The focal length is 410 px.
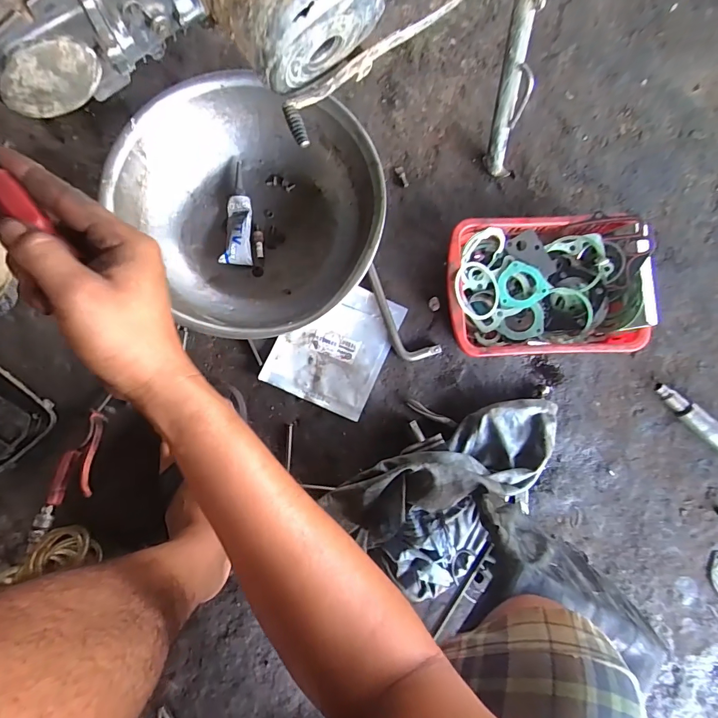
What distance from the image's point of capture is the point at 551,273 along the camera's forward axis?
0.58 m

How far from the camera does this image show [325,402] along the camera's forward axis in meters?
0.61

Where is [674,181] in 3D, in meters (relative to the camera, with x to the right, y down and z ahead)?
(0.504, -0.284, 0.654)

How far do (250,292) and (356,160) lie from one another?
245 millimetres

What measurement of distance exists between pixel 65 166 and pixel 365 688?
807 millimetres

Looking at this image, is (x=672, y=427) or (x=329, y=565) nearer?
(x=329, y=565)

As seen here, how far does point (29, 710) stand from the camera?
0.16m

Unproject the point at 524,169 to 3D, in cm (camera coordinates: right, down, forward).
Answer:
(26.4, -30.2, 65.2)

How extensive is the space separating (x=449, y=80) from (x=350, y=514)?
0.70 m

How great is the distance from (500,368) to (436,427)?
133 mm

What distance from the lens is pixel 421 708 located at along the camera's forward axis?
0.26 m

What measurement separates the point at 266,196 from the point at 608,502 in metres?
0.70

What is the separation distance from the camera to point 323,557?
0.28 m

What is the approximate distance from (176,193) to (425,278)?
1.308ft

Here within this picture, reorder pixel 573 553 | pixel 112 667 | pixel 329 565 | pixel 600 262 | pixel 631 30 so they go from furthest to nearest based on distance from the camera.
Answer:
pixel 631 30, pixel 600 262, pixel 573 553, pixel 329 565, pixel 112 667

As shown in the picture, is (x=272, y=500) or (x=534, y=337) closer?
(x=272, y=500)

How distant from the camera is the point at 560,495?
59.6 centimetres

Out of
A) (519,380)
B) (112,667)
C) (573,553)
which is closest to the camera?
(112,667)

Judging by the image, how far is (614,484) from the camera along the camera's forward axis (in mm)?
598

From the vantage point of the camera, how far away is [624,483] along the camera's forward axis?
1.954 feet

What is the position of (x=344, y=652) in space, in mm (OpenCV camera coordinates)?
(-9, 192, 268)

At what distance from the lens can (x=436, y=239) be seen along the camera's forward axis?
640 mm

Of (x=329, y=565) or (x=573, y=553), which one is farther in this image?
(x=573, y=553)
